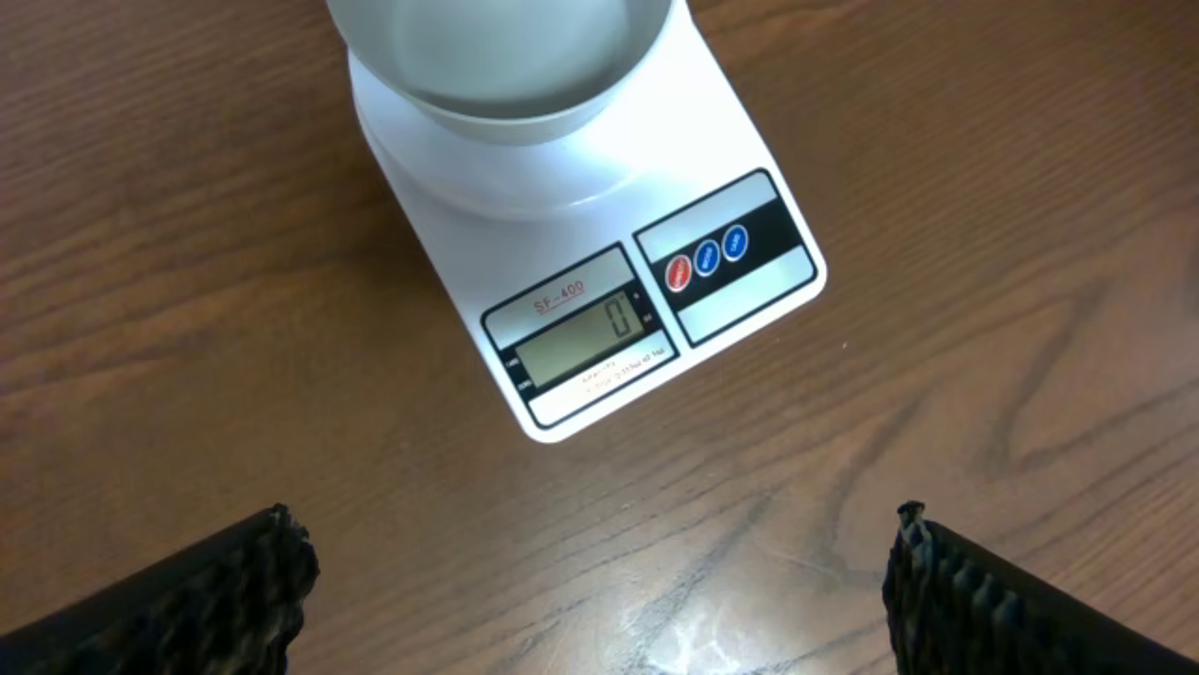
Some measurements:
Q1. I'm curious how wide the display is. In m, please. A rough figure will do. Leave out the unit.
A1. 0.02

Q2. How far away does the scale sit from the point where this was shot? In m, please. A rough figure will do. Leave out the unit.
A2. 0.26

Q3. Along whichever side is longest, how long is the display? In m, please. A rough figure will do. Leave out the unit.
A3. 0.05

